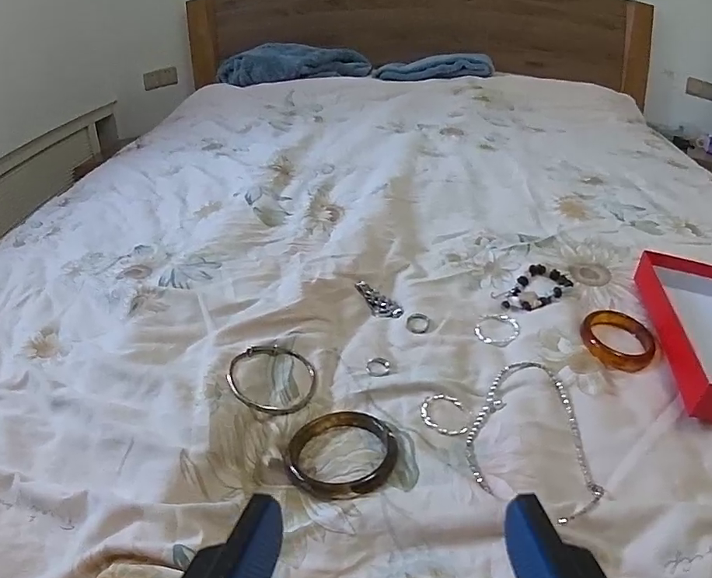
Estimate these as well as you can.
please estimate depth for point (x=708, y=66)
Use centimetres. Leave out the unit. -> 155.3
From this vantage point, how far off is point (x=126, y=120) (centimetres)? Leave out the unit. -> 202.5
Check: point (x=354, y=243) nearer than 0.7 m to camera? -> yes
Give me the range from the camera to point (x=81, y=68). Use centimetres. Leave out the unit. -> 167.0
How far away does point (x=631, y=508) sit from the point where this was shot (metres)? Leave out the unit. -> 0.251
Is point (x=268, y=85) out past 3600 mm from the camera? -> no
